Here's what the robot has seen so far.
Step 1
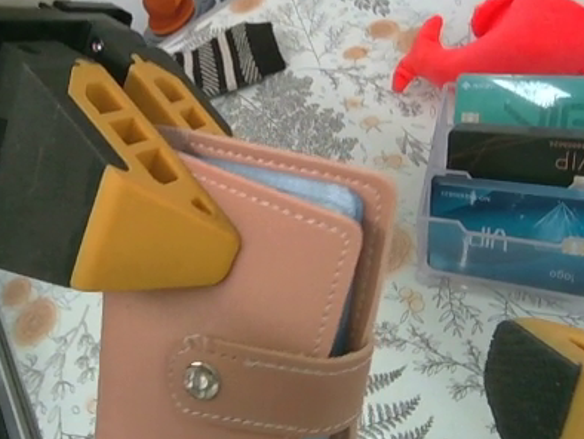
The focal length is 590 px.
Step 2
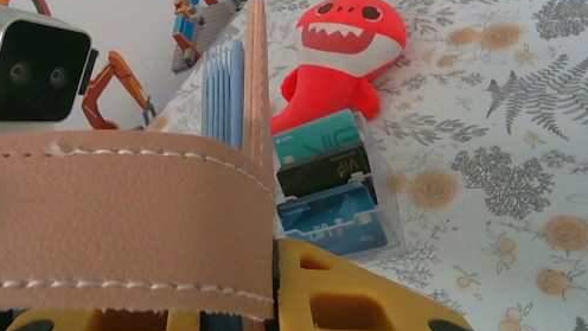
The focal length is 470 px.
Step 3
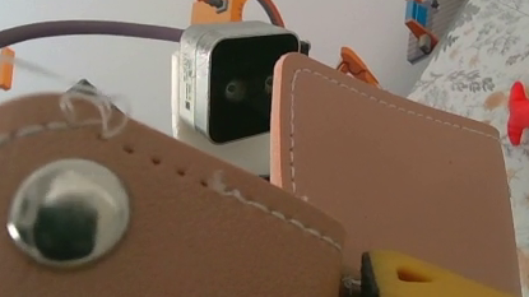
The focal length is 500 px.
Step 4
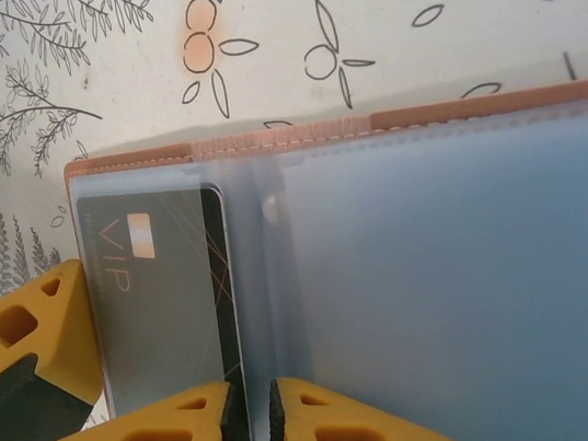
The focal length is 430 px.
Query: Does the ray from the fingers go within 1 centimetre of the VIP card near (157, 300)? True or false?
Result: false
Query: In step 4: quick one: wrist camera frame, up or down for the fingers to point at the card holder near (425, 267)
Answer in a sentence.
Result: To face the card holder near (425, 267) head-on, the arm should shift in its camera frame up.
